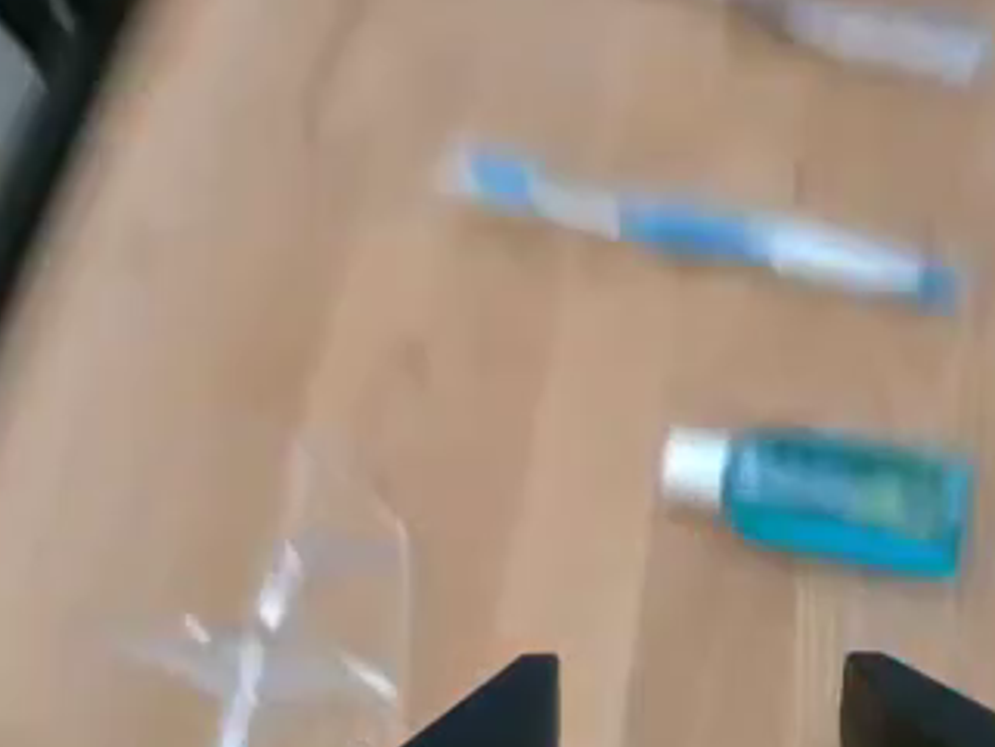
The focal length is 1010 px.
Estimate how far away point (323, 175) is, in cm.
41.5
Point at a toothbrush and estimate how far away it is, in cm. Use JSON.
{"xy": [813, 252], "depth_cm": 34.1}
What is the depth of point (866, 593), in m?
0.297
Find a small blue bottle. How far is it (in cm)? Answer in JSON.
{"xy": [826, 497], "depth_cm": 29.5}
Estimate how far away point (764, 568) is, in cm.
30.8
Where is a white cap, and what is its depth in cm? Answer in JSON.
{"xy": [695, 444], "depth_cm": 30.9}
